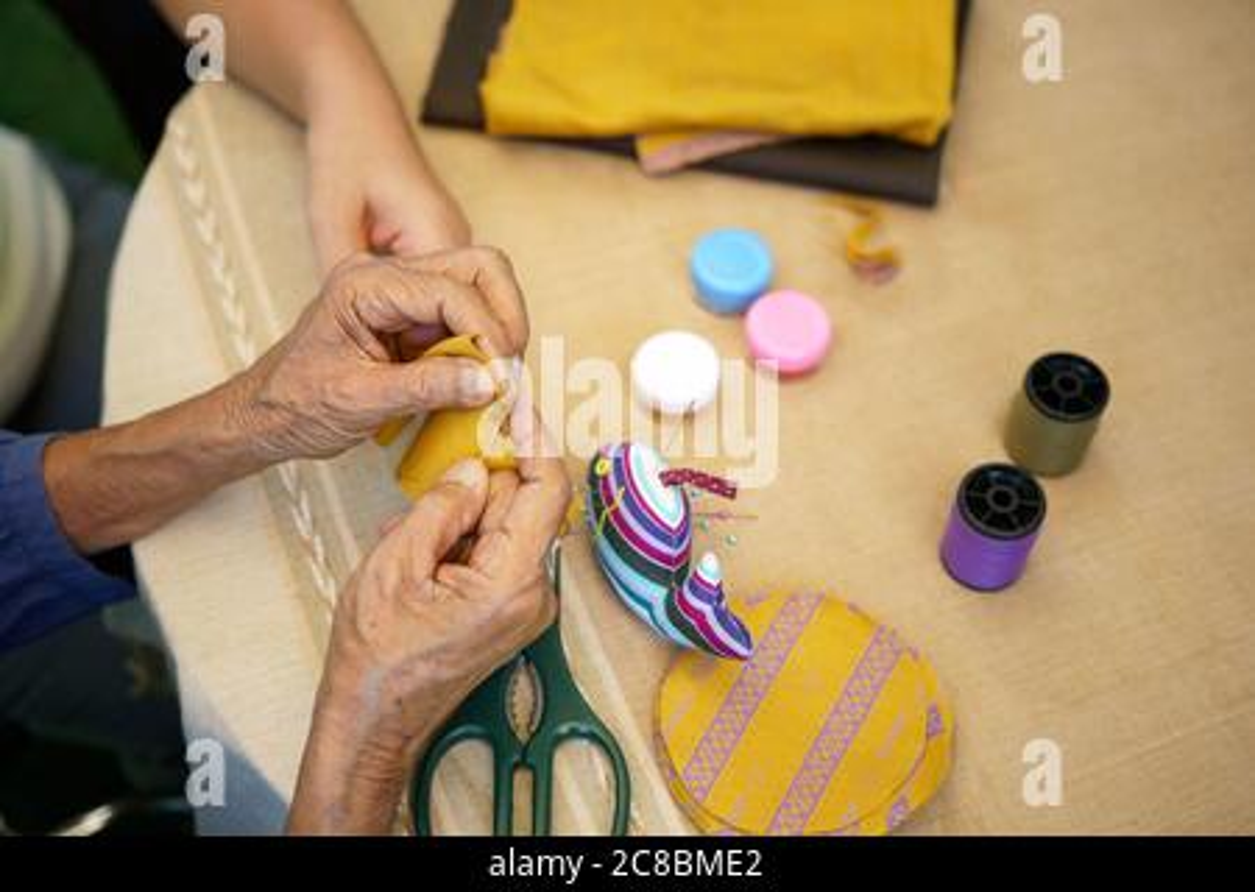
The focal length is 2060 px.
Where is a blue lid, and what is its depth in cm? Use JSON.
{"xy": [732, 268], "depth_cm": 88.1}
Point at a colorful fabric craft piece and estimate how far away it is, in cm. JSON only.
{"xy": [804, 726], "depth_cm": 77.9}
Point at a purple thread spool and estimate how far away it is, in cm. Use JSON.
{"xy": [994, 528], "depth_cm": 77.9}
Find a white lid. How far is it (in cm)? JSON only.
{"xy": [676, 372], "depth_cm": 85.0}
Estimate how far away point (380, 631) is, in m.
0.748
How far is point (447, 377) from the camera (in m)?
0.761
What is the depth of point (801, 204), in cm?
92.0
